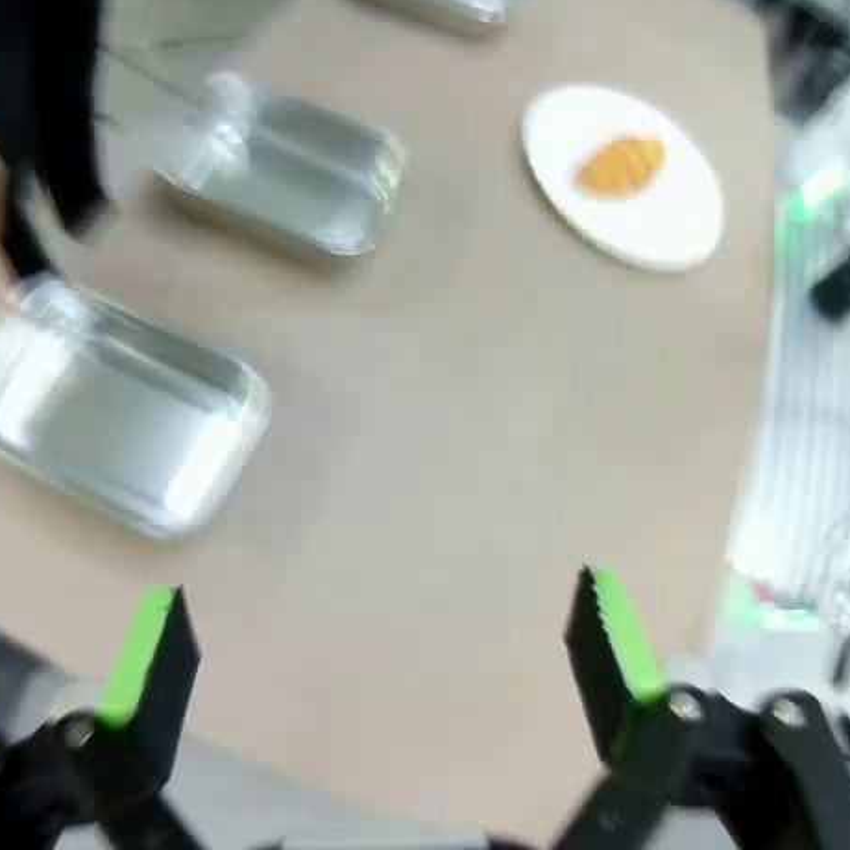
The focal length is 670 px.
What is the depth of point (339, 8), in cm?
65.1
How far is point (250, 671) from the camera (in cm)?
41.7
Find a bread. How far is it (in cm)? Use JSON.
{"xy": [623, 165], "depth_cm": 56.1}
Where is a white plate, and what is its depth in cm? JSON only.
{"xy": [660, 230], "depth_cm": 57.5}
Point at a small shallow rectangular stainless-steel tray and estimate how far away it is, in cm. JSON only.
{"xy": [139, 420], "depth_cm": 46.3}
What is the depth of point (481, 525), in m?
0.470
